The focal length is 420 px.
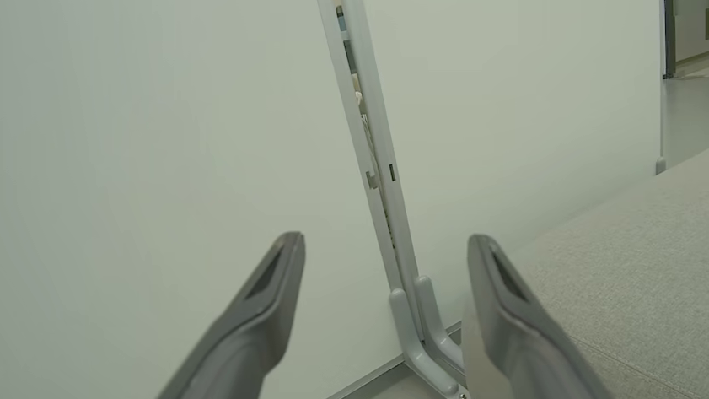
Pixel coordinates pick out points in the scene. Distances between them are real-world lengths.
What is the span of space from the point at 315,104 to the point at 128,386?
0.566 meters

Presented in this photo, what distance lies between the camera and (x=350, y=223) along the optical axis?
804 millimetres

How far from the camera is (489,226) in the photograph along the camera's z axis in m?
0.962

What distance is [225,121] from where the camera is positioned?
681 millimetres

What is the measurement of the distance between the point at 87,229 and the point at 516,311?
68.2 cm

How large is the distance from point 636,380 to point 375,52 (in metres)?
0.648

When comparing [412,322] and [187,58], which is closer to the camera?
[187,58]

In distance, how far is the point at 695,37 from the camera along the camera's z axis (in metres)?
3.924

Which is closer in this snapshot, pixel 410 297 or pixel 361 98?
pixel 361 98

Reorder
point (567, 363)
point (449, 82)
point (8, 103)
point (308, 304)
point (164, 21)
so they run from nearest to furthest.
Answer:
point (567, 363) → point (8, 103) → point (164, 21) → point (308, 304) → point (449, 82)

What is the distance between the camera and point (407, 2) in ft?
2.600

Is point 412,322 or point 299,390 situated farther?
point 412,322

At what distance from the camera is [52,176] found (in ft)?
1.924

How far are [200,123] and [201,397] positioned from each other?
0.654 metres

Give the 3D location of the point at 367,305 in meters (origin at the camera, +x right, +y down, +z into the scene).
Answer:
(0.028, 0.221, 0.848)

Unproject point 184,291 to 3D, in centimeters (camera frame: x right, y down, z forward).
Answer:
(-27.9, 15.2, 68.3)

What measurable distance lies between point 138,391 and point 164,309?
0.480ft

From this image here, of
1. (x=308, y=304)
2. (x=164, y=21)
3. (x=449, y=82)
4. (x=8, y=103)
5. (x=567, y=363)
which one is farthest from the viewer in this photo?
(x=449, y=82)

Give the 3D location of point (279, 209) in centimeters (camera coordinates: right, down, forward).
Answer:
(-13.1, 1.8, 73.8)

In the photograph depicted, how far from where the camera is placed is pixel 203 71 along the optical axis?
65.6cm

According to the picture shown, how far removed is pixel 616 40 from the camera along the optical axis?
3.519ft

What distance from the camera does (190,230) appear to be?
67.7cm

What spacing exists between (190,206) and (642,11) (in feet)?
4.113
